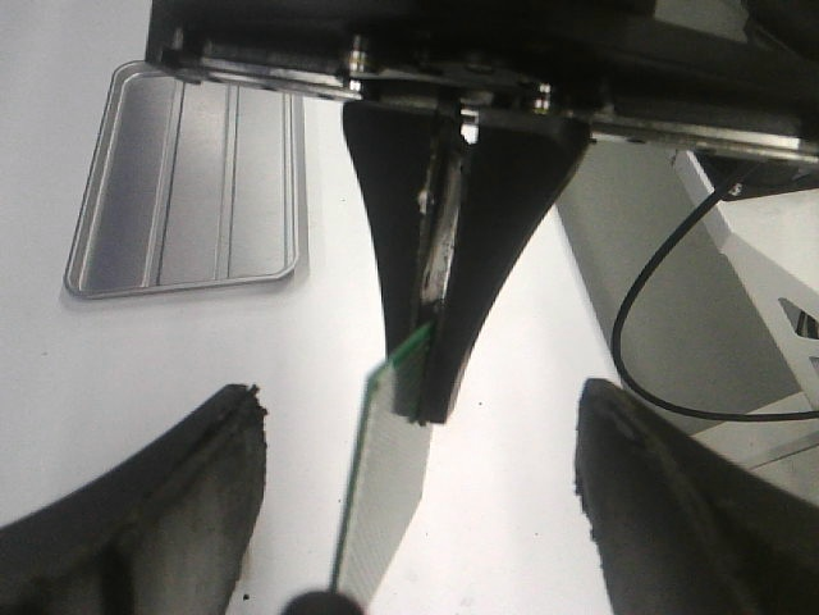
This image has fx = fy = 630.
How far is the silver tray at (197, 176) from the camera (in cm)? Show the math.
Actual size: about 15.3 cm
Edge pixels: (90, 175), (296, 220)
Size in pixels = sqrt((296 - 90)^2 + (220 - 175)^2) = 211 px
Distance from the camera = focal length * actual size / size in pixels = 630 * 15.3 / 211 = 45.7 cm
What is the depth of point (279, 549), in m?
0.313
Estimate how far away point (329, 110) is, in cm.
50.1
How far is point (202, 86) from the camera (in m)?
0.515
